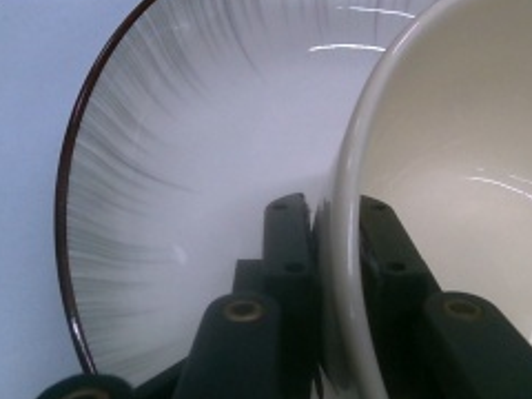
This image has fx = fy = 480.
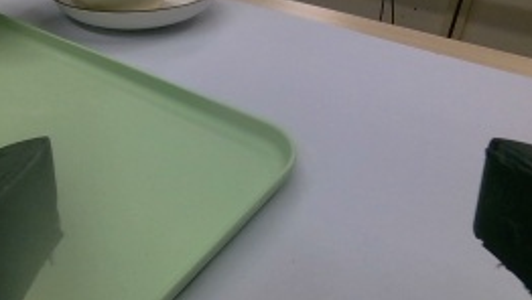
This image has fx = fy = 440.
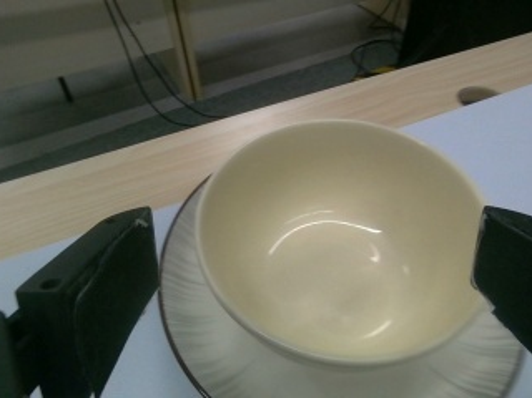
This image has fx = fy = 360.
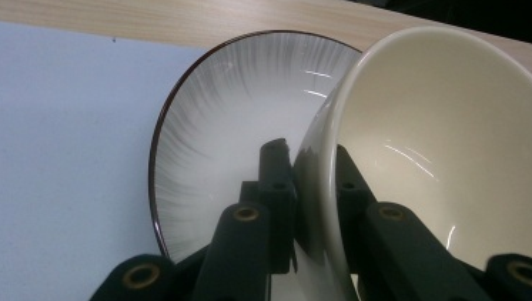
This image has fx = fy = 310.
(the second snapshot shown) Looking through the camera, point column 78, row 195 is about 23 cm away.
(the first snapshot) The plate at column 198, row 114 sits 13 cm from the camera.
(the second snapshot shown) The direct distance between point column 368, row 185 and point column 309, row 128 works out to 6 cm.
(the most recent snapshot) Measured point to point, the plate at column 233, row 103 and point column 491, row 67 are 11 cm apart.
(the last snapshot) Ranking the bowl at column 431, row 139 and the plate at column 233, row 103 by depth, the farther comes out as the plate.
